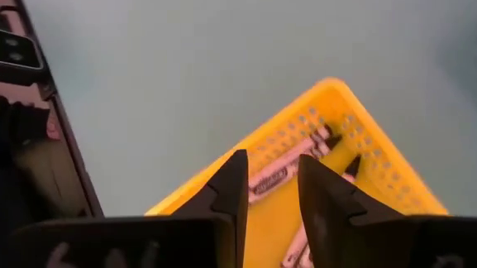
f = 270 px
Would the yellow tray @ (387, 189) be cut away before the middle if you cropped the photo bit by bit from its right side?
yes
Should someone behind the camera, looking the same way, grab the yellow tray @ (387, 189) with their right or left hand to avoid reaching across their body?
right
